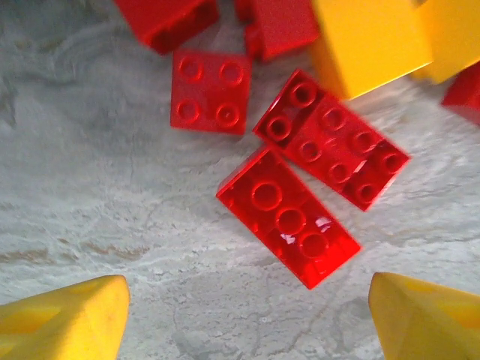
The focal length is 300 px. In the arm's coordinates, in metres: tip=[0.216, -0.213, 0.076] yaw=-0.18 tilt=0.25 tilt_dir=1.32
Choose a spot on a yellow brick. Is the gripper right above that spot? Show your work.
Yellow brick: at (372, 43)
Spot straight below the gripper: (245, 224)
Gap right in the image ≈ 0.045 m
Gap up in the image ≈ 0.080 m
Image right, in the arm's axes = (cos(yaw), sin(yaw)) = (cos(-0.18), sin(-0.18)) = (0.984, -0.179)
Image up, in the arm's axes = (-sin(yaw), cos(yaw)) = (0.179, 0.984)
Move = gap right × image right + gap up × image up = 0.045 × (0.984, -0.179) + 0.080 × (0.179, 0.984) = (0.059, 0.071) m
Target = tip + move = (0.216, -0.213) + (0.059, 0.071) = (0.275, -0.142) m
Distance to move = √(0.059² + 0.071²) = 0.092 m
Lined up (within 0.02 m)? 0.092 ≥ 0.02, so no
